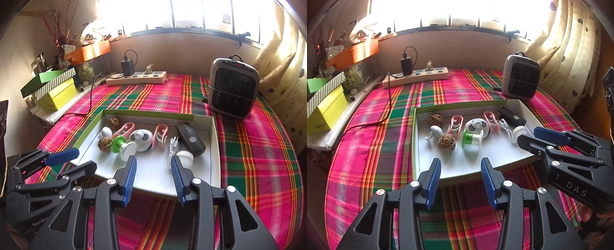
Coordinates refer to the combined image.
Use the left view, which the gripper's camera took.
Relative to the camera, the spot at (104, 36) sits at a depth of 45 cm.
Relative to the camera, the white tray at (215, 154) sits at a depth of 16 cm.
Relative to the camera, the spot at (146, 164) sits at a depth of 19 cm.
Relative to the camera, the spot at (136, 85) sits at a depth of 43 cm.
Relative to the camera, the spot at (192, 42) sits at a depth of 40 cm.
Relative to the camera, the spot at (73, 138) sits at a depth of 25 cm.
